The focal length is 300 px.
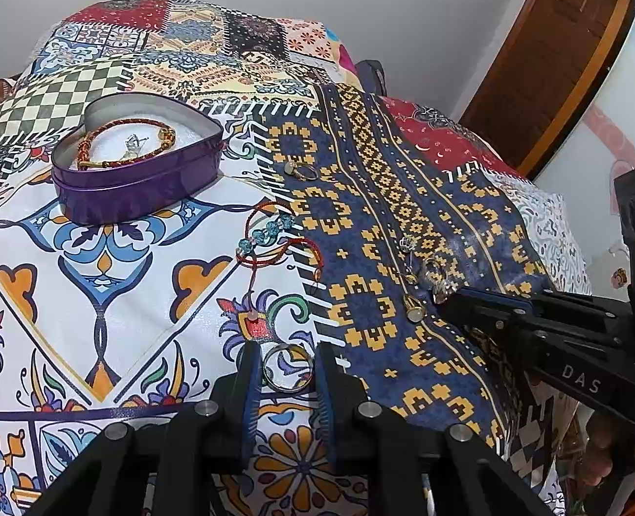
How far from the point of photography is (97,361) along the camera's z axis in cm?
8.4

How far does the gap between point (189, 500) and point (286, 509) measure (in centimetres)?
5.0

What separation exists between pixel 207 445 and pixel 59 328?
80 mm

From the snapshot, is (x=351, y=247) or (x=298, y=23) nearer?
(x=351, y=247)

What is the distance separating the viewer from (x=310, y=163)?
8.80 inches

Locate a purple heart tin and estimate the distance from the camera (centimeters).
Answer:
[137,190], 12.7 centimeters

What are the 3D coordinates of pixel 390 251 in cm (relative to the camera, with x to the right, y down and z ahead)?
(4.7, -0.5, 18.9)

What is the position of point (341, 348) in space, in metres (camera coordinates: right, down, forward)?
(0.012, 0.041, 0.134)

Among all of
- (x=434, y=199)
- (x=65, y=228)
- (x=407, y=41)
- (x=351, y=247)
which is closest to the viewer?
(x=65, y=228)

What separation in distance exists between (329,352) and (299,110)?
0.197m

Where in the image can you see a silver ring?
[286, 367]

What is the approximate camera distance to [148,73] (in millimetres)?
199

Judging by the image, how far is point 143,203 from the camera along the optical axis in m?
0.134

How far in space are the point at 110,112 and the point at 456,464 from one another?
24.3cm

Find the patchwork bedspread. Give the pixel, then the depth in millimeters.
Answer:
(102,274), 108 millimeters

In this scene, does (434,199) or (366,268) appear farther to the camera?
(434,199)

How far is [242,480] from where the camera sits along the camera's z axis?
0.078 metres

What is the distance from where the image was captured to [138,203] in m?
0.131

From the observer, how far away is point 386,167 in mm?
252

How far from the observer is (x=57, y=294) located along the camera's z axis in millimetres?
91
